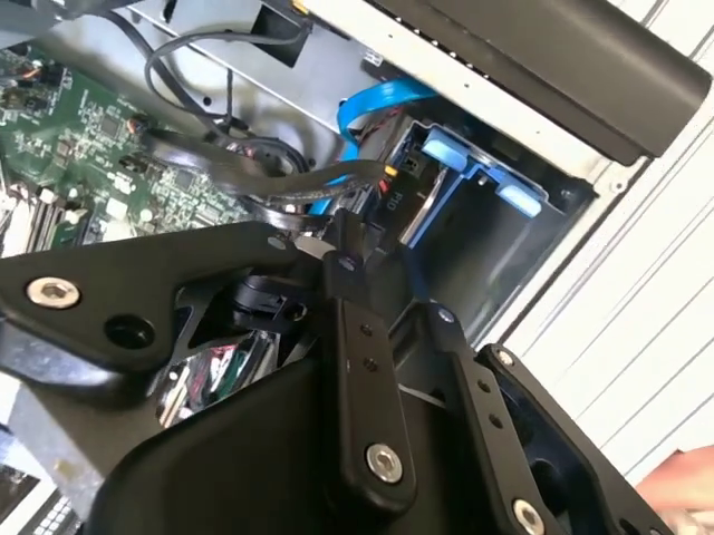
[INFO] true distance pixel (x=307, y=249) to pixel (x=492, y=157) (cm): 8.3
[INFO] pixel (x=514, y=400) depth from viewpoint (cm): 10.7
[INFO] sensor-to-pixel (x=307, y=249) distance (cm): 12.2
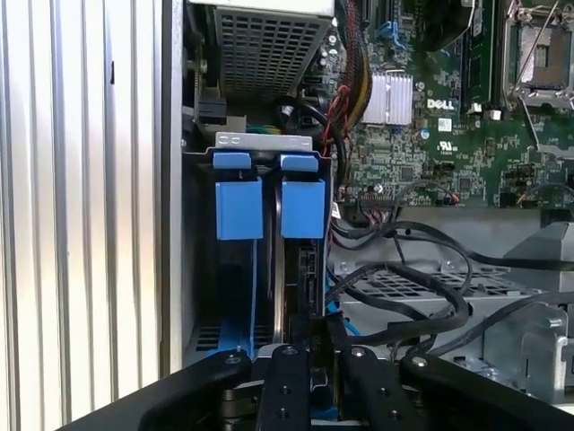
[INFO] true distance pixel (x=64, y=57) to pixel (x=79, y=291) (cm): 18.6
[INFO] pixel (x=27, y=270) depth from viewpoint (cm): 27.7
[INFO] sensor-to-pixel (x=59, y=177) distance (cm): 28.0
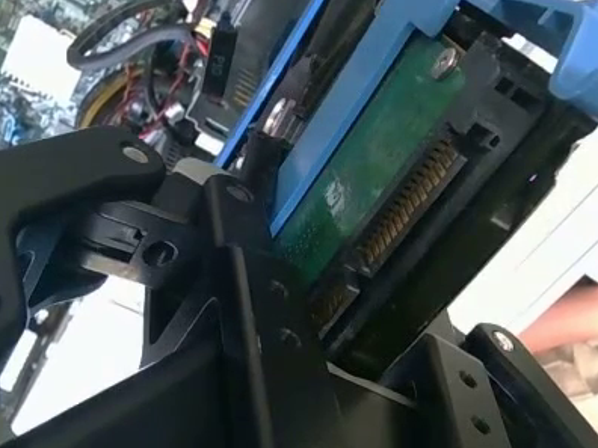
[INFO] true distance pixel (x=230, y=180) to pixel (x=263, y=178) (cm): 1.9
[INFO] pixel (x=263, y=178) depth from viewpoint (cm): 13.7
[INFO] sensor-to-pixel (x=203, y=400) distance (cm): 7.7
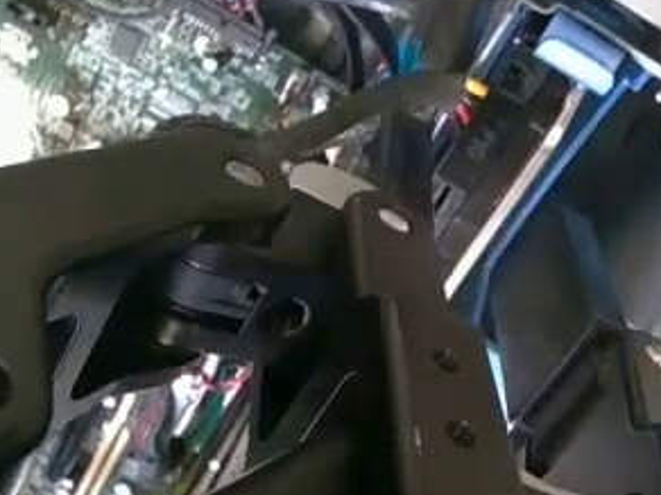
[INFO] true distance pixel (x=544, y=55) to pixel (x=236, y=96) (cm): 19.1
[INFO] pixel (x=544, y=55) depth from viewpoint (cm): 17.1
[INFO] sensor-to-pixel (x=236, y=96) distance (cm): 34.5
